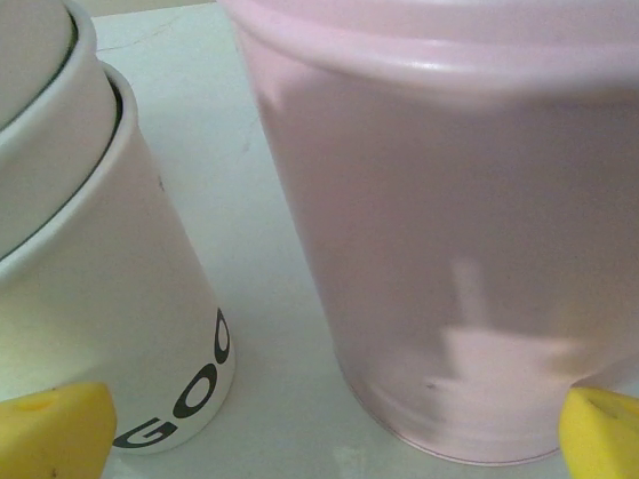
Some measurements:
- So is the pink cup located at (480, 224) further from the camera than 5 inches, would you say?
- nope
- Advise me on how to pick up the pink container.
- Grip it gently around its sides with even pressure, keeping it upright so it doesn't tip or get squashed.
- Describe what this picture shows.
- A close-up view between two yellow gripper tips shows a large pink tapered container beside a stack of white cups with black lettering, on a pale surface.
